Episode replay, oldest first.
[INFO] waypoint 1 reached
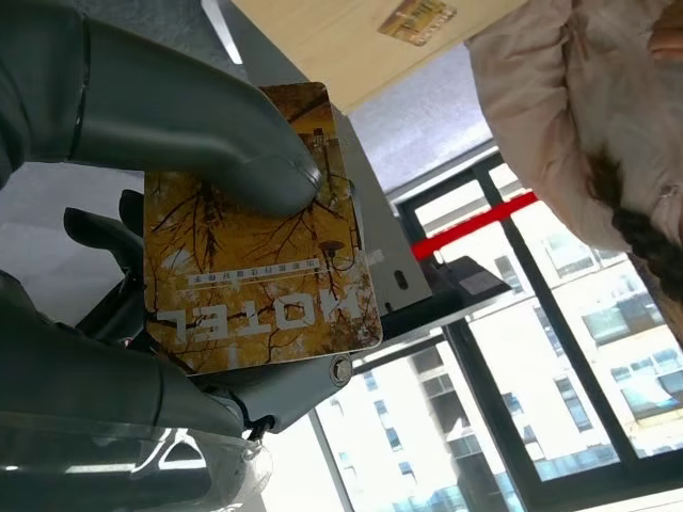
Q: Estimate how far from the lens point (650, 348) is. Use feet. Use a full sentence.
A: The distance between the lens and point (650, 348) is 10.1ft.
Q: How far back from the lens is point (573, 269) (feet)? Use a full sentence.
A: Relative to the camera, point (573, 269) sits at a depth of 10.9ft.
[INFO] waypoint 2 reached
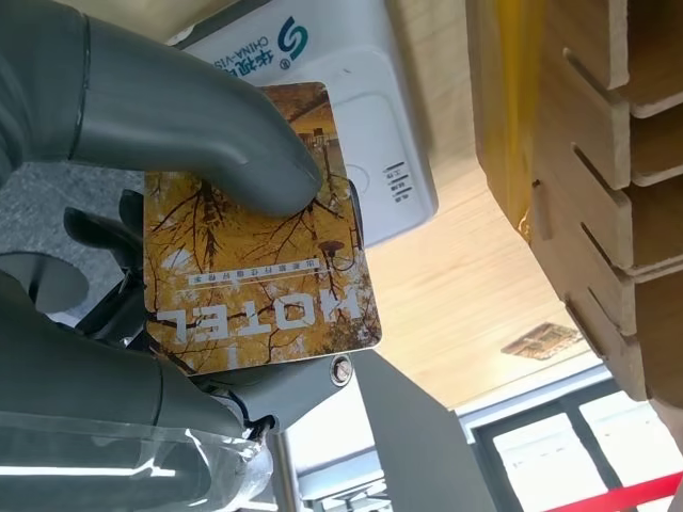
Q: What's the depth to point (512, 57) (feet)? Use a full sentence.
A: The estimated depth of point (512, 57) from the camera is 0.5ft.
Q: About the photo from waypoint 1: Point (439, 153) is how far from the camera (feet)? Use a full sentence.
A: Point (439, 153) is at a depth of 10.0ft.
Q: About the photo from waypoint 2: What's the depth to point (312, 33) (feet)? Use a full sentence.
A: As far as I can tell, point (312, 33) is 0.5ft from the camera.
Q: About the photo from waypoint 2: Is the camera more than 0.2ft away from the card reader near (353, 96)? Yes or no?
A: Yes
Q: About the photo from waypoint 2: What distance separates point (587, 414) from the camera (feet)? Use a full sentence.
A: Looking through the camera, point (587, 414) is about 10.0ft away.
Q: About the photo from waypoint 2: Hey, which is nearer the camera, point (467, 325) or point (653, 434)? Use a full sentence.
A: Checking point (467, 325) against point (653, 434), the one with less depth is point (467, 325).
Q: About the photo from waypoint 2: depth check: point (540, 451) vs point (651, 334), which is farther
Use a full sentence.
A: Comparing how far point (540, 451) and point (651, 334) are from the camera, the farther is point (540, 451).
